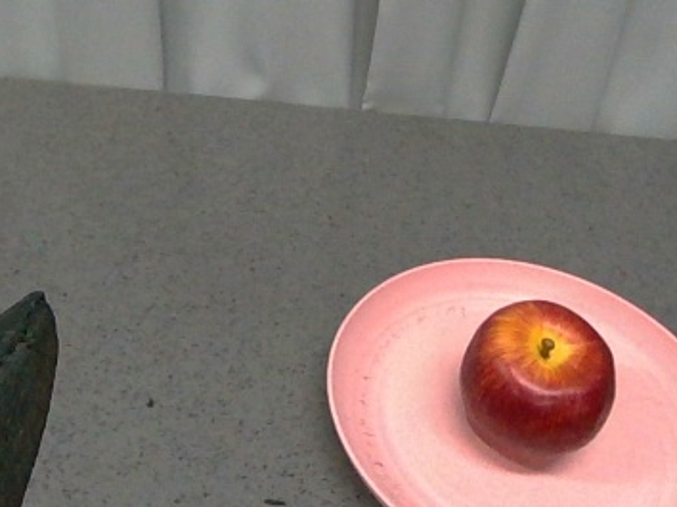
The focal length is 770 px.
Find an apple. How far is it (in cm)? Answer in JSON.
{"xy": [538, 379], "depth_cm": 38.1}
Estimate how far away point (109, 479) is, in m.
0.400
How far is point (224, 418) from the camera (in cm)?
43.6
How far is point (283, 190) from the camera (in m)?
0.634
